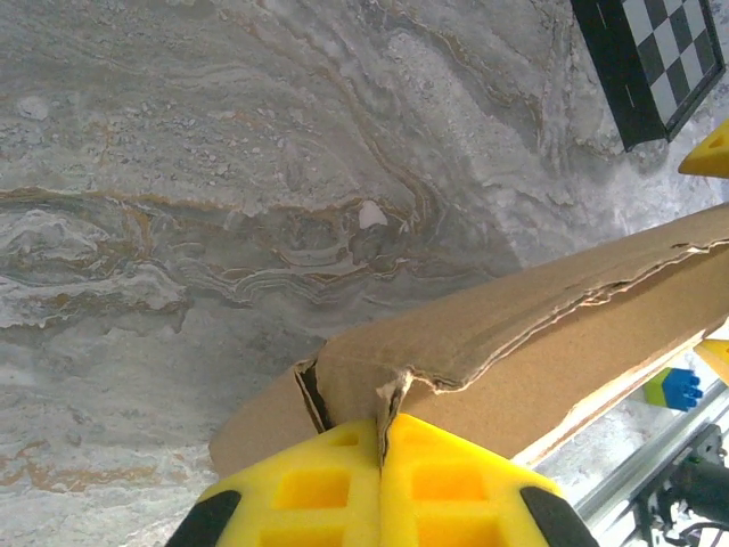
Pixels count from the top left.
viewer distance to point x=183, y=317:
22.5 centimetres
viewer distance to point x=271, y=136:
25.3 centimetres
closer one (point x=537, y=68, point x=17, y=325):
point x=17, y=325
